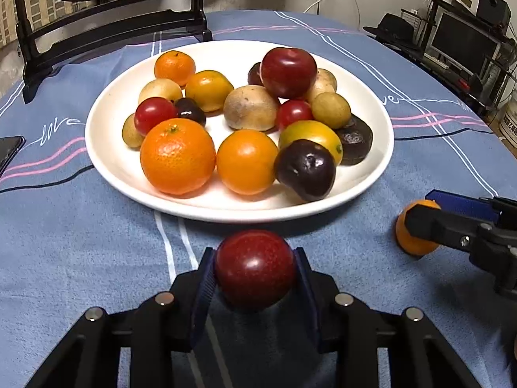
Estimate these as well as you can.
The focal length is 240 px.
- How far into the scene is the dark red plum, counting from the camera (millimetres)?
- Roughly 90 mm.
- Would you mind estimating how wide the dark red plum is (millimetres)?
- I'd put it at 34 mm.
